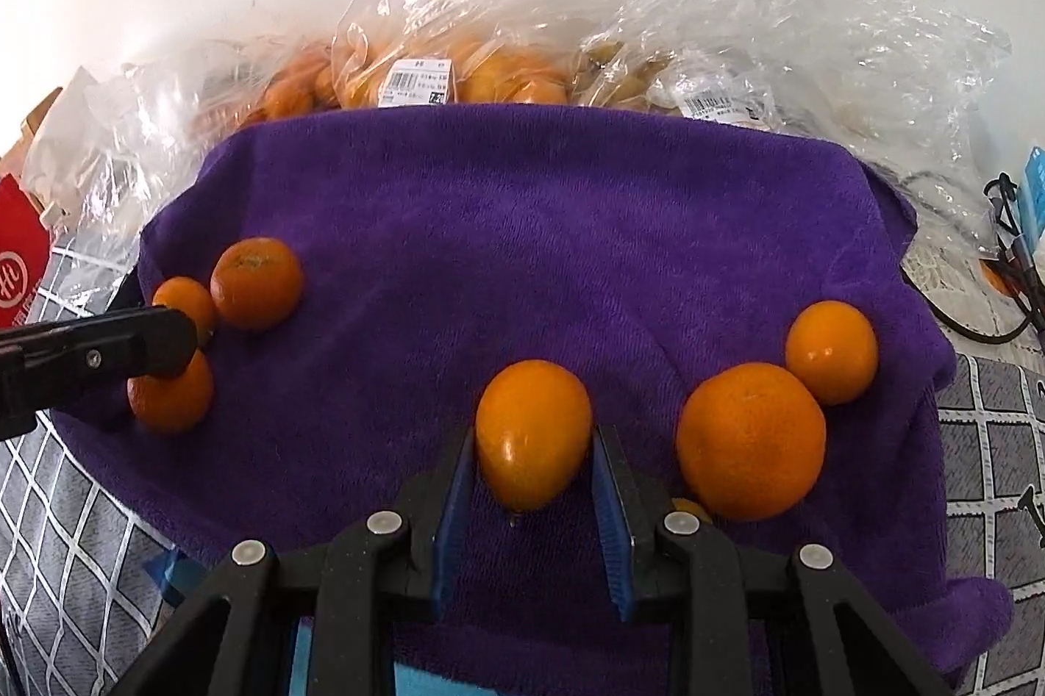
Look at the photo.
What's the depth to the purple towel in inches? No need to be exact. -> 7
What's the z-distance of the smooth orange fruit from the camera in inches? No need to be exact. -> 4
